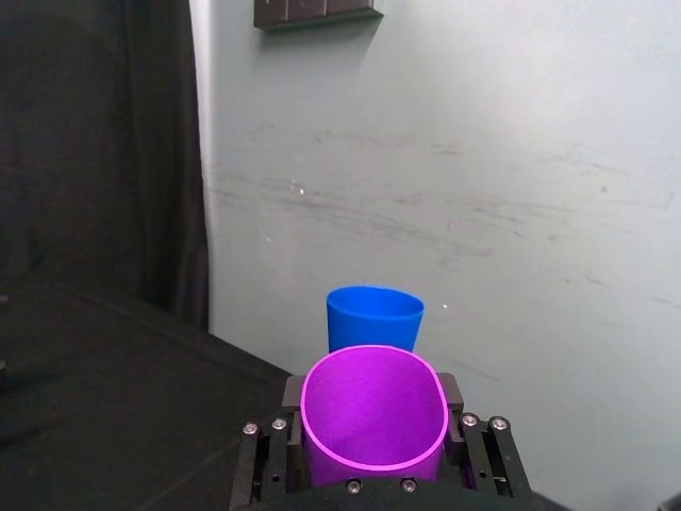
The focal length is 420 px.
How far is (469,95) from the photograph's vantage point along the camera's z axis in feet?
1.973

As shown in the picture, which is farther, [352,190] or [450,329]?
[352,190]

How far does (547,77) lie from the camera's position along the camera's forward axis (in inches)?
21.18

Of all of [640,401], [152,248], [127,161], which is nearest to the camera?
[640,401]

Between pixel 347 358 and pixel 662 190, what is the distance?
505mm

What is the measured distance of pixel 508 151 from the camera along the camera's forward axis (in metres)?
0.581

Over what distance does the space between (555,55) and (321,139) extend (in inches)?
15.68

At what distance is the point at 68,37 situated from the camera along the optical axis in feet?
2.392

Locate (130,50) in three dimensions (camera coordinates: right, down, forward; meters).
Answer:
(-0.407, -0.399, 0.805)

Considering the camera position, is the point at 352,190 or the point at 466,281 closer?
the point at 466,281

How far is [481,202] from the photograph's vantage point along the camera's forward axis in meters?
0.615

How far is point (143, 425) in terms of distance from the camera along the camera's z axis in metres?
0.397

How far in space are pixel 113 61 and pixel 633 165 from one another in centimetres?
87.4

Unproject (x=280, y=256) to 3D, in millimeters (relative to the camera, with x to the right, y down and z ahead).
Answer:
(-127, -1, 894)

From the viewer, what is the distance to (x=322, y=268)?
0.825 m

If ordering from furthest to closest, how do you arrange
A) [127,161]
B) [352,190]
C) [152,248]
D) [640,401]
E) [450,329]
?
1. [152,248]
2. [127,161]
3. [352,190]
4. [450,329]
5. [640,401]

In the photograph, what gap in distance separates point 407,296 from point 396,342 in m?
0.050

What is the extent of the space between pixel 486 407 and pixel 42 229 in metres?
0.836

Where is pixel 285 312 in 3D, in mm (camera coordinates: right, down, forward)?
(-118, 122, 910)

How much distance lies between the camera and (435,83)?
2.066ft

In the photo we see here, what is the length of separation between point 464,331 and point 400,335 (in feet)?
1.480

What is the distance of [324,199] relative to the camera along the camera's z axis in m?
0.796

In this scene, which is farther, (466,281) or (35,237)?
(35,237)
